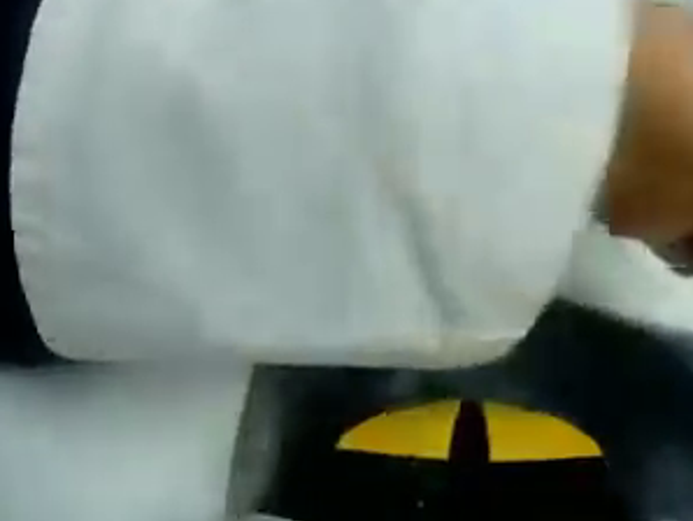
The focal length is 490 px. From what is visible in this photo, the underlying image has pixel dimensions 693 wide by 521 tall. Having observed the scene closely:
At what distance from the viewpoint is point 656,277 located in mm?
274

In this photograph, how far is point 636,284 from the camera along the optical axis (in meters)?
0.255

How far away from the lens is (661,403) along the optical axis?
0.181 metres

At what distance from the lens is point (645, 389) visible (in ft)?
0.609

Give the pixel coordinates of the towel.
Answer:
[656,436]

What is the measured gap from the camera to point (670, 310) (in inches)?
9.81

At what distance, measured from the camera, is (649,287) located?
0.260 m
